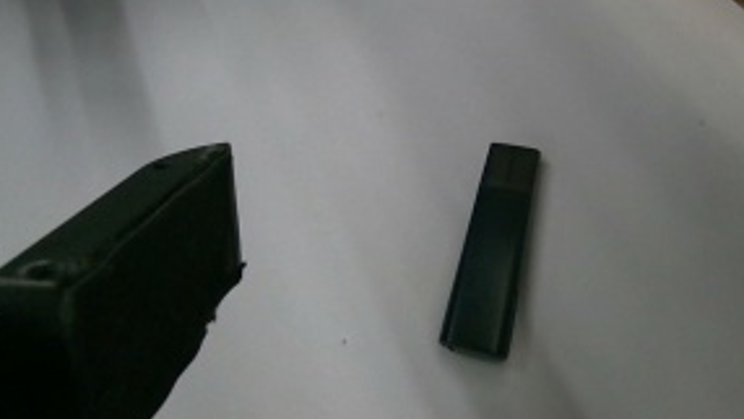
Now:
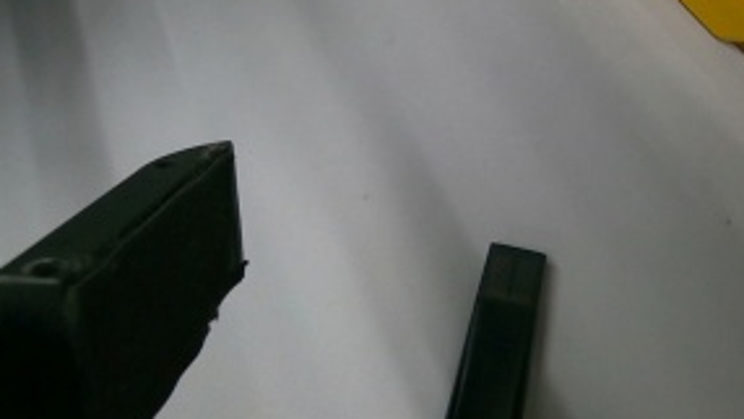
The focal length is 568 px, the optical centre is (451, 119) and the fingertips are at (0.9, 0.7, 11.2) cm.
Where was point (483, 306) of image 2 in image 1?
[481, 197]
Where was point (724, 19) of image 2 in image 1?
out of view
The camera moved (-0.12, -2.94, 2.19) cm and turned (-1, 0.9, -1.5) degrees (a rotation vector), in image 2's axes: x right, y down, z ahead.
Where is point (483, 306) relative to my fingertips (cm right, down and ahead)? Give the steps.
In image 1: (481, 197)
Lens distortion: small
Without the rotation = (481, 197) rotated by (1, -0.9, 1.5) degrees = (470, 188)
Parallax in y = 188 - 306 = -118 px
Pixels from centre = 188 - 119 = 69 px
Depth = (focal length * move down - pixels from centre * move ahead) / parallax = (568 * (-2.94) - 69 * 2.19) / (-118) = (-1669.92 - 151.11) / (-118) = -1821.03 / (-118) = 15.4 cm
Right of the camera = (x - centre x) * depth / focal length = (483 - 451) * 15.4 / 568 = 0.9 cm
Down from the camera = (y - centre y) * depth / focal length = (306 - 119) * 15.4 / 568 = 5.1 cm
From the fingertips = (right, down, depth) - fingertips = (0.9, 5.1, 15.4) - (0.9, 0.7, 11.2) = (0.0, 4.4, 4.2) cm
Between the fingers? no
